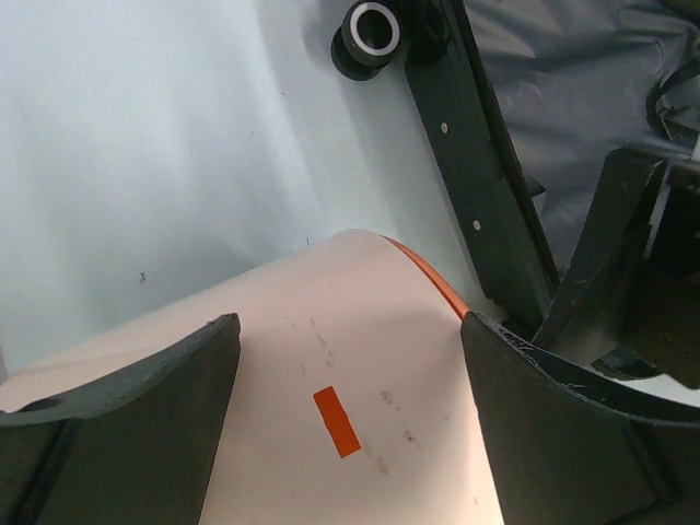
Input: distance from camera to the spot at pixel x=502, y=462?
Output: 10.8 centimeters
Input: Give the depth of the spot at pixel x=149, y=149 relative to the camera.
Output: 34.4 centimeters
Input: Which one is more in the foreground, the spot at pixel x=588, y=501 or the spot at pixel x=46, y=216?
Output: The spot at pixel x=588, y=501
Input: the depth at the spot at pixel x=62, y=496?
Output: 6.4 centimeters
